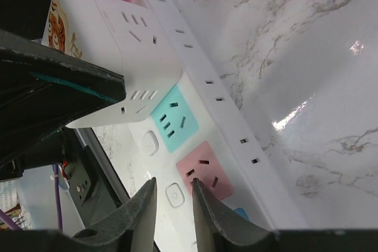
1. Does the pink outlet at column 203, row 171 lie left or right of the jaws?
right
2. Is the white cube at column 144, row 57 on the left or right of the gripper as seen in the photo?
left
